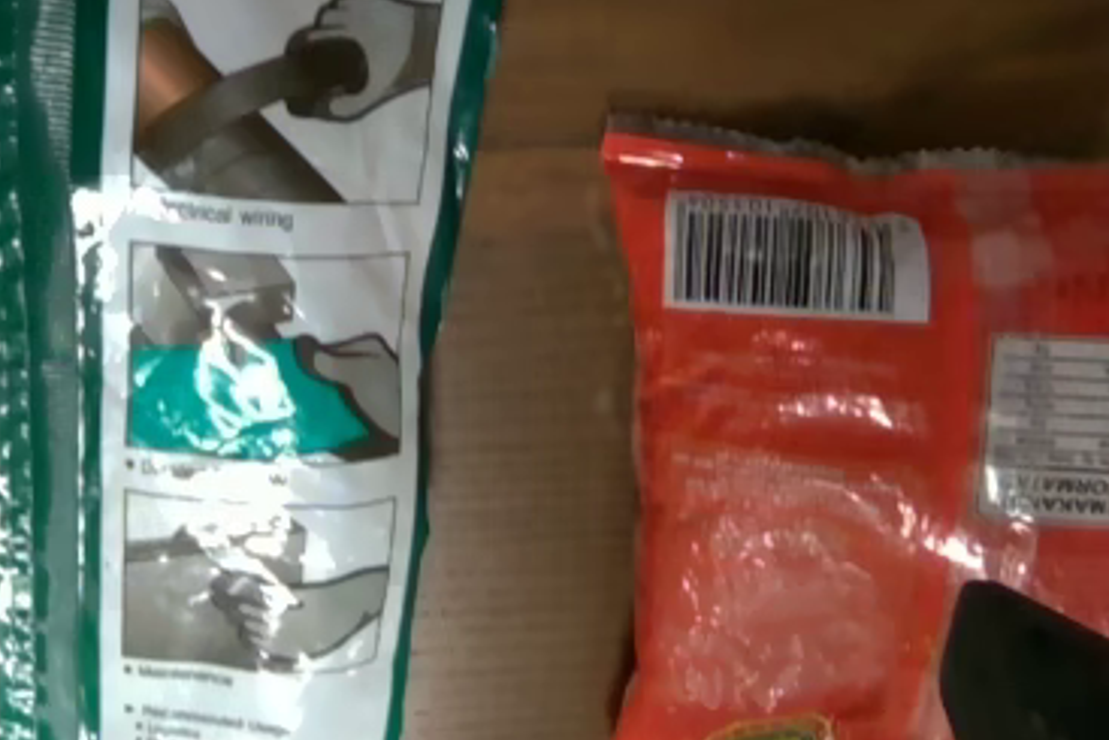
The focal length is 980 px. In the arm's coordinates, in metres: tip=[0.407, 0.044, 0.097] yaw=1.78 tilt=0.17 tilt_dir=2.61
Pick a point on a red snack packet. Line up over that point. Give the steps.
Red snack packet: pixel (923, 321)
Where the gripper would land: (372, 379)
Offset right in the image ≈ 0.091 m
Offset up in the image ≈ 0.014 m
Image right, in the arm's axes = (cos(yaw), sin(yaw)) = (cos(1.78), sin(1.78)) = (-0.208, 0.978)
Image up, in the arm's axes = (-sin(yaw), cos(yaw)) = (-0.978, -0.208)
Move = offset right × image right + offset up × image up = 0.091 × (-0.208, 0.978) + 0.014 × (-0.978, -0.208) = (-0.033, 0.086) m
Target = tip + move = (0.407, 0.044) + (-0.033, 0.086) = (0.374, 0.130) m
Length of the move = √((-0.033)² + 0.086²) = 0.092 m
Lined up already (within 0.02 m)? 0.092 ≥ 0.02, so no
